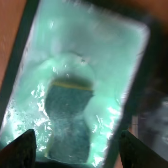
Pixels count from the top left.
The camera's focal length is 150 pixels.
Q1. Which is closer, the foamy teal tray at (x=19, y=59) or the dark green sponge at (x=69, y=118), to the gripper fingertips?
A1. The dark green sponge.

